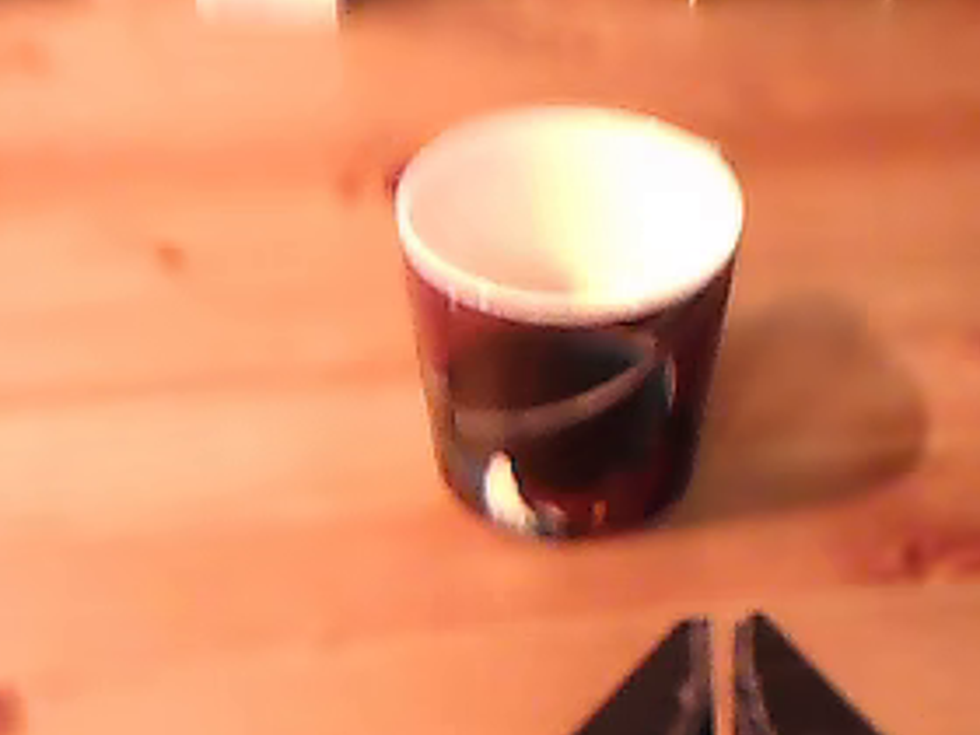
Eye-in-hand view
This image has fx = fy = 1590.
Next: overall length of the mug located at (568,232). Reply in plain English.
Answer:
Around 0.109 metres long.
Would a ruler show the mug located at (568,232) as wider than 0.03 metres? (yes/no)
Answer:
Yes
